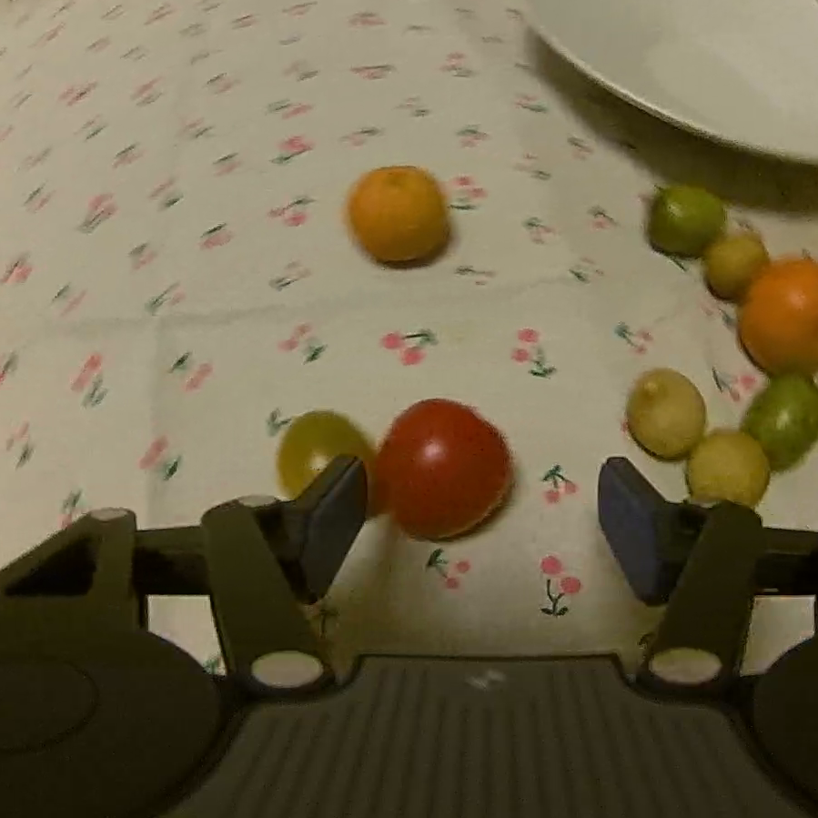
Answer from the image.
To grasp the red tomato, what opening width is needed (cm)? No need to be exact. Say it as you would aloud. four centimetres
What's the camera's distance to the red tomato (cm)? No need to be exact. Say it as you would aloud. eighteen centimetres
